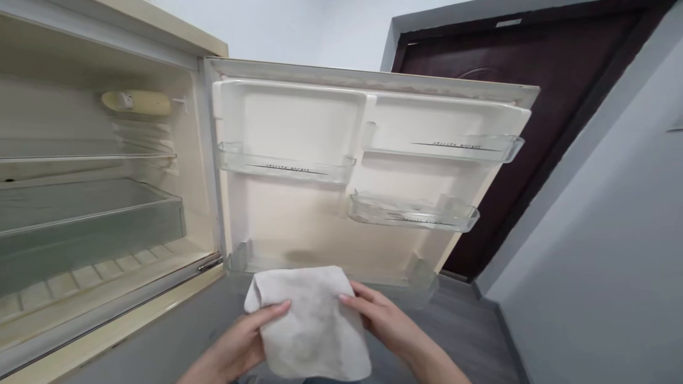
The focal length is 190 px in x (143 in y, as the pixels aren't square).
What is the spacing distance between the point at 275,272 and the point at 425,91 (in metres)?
0.42

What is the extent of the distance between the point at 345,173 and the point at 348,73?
19.2 cm

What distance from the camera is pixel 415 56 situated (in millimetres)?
1159

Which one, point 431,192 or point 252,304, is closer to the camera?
point 252,304

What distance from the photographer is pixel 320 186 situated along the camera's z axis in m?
0.37

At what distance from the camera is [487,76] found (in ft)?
3.61

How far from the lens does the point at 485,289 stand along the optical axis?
1469 millimetres

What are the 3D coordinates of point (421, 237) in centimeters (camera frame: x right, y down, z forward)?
(17.5, 13.3, 45.3)

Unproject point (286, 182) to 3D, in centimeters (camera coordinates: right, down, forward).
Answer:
(-10.9, -2.5, 36.3)

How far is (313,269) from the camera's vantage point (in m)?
0.28

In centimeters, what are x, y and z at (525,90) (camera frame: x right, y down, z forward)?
(27.1, -20.2, 31.1)

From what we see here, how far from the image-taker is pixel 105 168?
52.3cm

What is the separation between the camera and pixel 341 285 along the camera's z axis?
27.7cm

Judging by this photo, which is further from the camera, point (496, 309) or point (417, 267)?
point (496, 309)

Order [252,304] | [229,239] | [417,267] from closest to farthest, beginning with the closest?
[252,304]
[229,239]
[417,267]

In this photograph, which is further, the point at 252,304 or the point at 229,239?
the point at 229,239

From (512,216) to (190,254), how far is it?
5.684 feet

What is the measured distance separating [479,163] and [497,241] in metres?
1.53

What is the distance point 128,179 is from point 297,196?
2.055 ft

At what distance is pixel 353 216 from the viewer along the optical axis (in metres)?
0.32

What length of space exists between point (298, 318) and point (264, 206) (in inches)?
9.84

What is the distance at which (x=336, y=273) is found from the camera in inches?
11.29

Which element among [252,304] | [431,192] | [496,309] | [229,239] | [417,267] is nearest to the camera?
[252,304]
